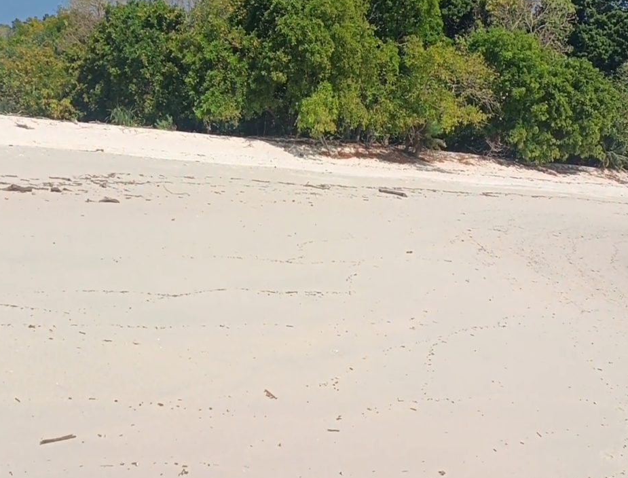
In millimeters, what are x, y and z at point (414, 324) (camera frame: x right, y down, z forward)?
(896, 759, 6024)

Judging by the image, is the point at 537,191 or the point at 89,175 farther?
the point at 537,191

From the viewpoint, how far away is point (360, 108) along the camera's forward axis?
17.5m

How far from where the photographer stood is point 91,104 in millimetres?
23332

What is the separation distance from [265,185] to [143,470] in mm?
8830

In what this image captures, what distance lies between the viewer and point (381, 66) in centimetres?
1814

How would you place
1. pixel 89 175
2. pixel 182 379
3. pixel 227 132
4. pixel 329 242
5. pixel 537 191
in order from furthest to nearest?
pixel 227 132, pixel 537 191, pixel 89 175, pixel 329 242, pixel 182 379

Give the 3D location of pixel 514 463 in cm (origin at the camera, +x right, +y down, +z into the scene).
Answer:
(120, 134, 408)

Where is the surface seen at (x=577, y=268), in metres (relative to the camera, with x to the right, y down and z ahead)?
(3.67, 0.41, 9.42)

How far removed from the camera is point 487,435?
4.32m

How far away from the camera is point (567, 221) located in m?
13.0

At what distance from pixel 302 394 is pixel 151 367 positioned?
1040 millimetres

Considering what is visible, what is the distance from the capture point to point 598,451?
4333 millimetres

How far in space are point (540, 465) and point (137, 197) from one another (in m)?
6.93

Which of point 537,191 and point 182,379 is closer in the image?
point 182,379

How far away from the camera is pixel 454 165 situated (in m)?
19.7

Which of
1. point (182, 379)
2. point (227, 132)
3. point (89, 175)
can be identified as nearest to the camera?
point (182, 379)

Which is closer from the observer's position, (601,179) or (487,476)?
(487,476)

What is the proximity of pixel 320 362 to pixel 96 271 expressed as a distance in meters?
2.46

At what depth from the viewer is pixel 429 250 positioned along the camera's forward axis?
8790mm

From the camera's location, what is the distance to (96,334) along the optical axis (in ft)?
16.0

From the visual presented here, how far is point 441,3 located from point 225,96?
11.4 m

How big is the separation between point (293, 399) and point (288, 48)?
14.3 metres
